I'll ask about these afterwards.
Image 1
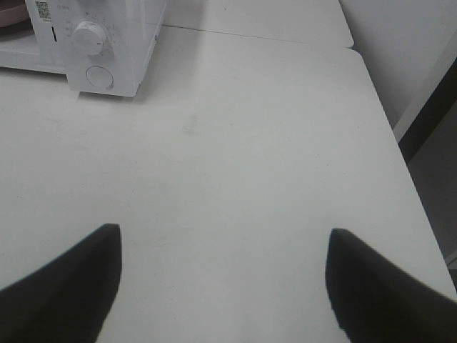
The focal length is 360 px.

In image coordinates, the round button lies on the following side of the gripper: left.
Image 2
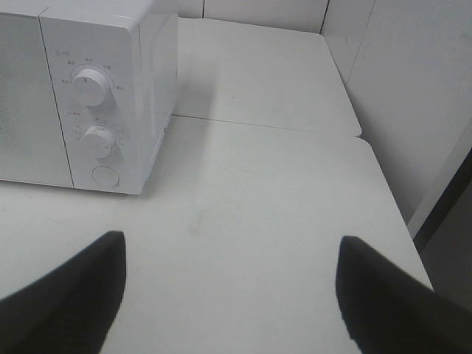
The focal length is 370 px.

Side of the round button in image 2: left.
